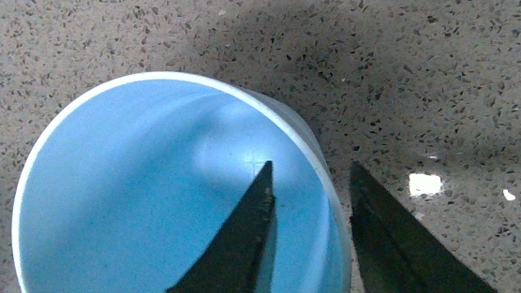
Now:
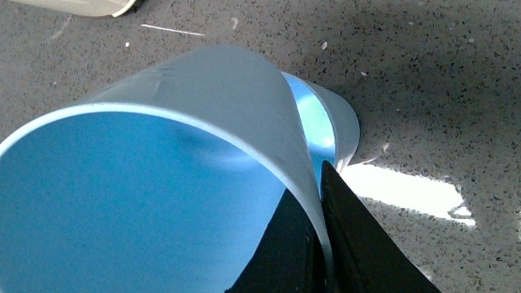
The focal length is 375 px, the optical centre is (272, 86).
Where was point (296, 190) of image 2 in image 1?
on the gripper
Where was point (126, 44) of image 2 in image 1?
out of view
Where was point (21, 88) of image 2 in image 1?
out of view
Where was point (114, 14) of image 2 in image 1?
out of view
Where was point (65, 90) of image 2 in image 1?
out of view
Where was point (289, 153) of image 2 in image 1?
on the gripper
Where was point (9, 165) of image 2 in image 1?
on the gripper
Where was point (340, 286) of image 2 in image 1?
on the gripper
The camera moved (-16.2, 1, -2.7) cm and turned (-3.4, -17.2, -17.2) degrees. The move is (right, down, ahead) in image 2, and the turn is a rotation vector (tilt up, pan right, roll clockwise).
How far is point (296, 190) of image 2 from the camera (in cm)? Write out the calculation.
In image 1: it moves with the camera, so can't triangulate
Depth ≈ 7.3 cm
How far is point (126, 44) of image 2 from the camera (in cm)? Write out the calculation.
In image 1: out of view, so can't triangulate
Depth ≈ 35.8 cm
